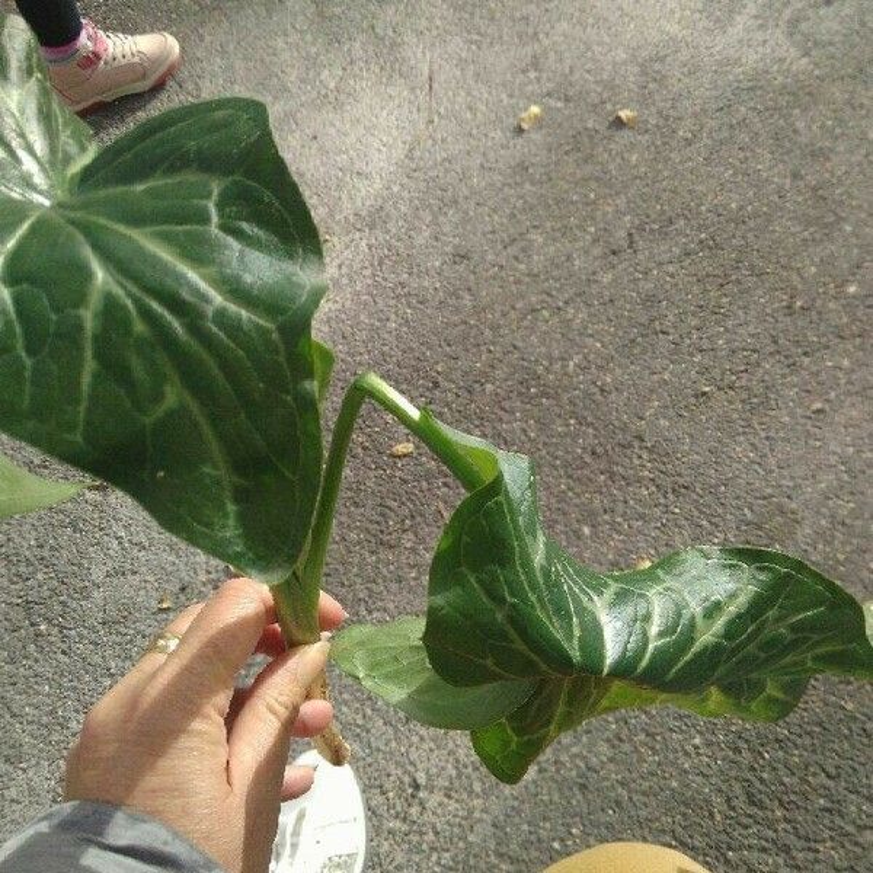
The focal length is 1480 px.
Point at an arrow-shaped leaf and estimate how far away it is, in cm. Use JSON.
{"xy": [620, 620], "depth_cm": 62.6}
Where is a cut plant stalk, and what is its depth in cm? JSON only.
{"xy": [313, 565], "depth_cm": 71.0}
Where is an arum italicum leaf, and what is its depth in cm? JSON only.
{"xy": [416, 678], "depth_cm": 67.8}
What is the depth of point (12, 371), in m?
0.513
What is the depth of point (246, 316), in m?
0.519
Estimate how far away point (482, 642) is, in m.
0.586
